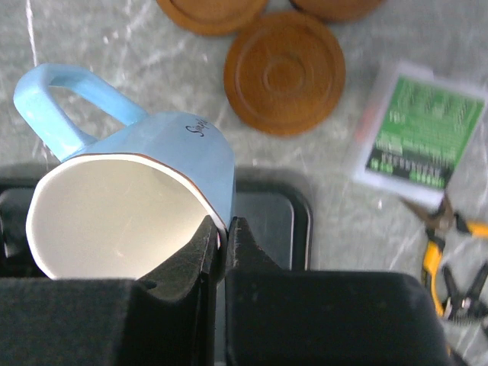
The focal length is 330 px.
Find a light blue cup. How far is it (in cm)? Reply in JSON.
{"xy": [134, 187], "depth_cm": 17.4}
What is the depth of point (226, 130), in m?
0.321
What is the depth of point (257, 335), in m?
0.030
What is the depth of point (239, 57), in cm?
29.6
